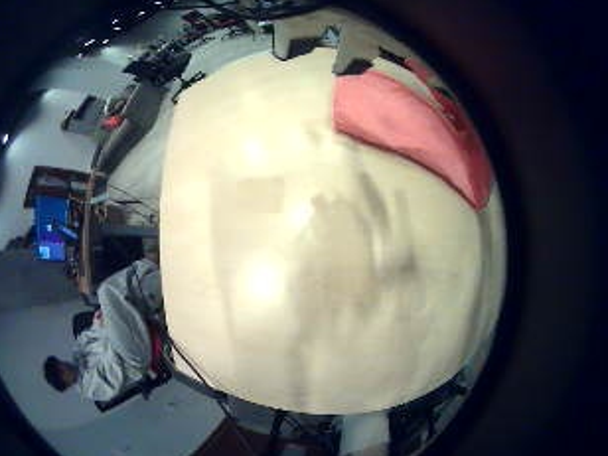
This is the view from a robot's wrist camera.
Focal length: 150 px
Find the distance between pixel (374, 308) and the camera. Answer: approximately 164 mm
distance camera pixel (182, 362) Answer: approximately 149 mm
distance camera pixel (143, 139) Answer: approximately 1279 mm
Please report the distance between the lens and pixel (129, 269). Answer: approximately 380 mm
